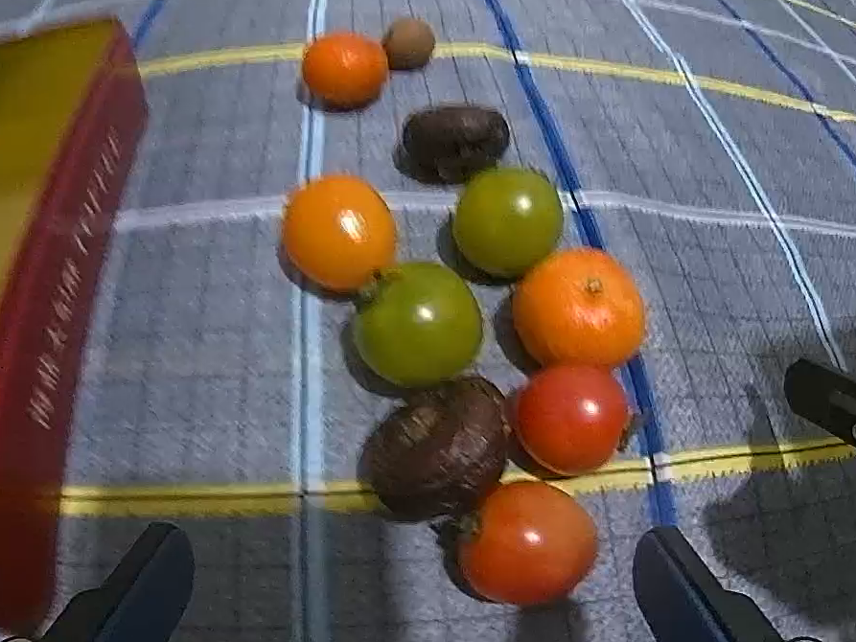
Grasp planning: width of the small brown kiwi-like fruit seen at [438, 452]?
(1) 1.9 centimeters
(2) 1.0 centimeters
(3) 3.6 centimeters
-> (3)
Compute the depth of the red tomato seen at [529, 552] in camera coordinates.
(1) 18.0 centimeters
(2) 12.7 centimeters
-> (2)
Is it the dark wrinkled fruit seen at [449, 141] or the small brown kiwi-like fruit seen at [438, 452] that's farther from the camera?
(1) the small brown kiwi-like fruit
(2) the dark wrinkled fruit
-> (2)
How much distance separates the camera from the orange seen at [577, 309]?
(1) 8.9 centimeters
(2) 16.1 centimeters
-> (2)
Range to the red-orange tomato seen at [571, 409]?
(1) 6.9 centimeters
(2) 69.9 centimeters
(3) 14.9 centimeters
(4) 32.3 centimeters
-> (3)
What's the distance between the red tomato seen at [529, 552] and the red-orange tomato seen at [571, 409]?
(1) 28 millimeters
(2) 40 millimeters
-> (2)
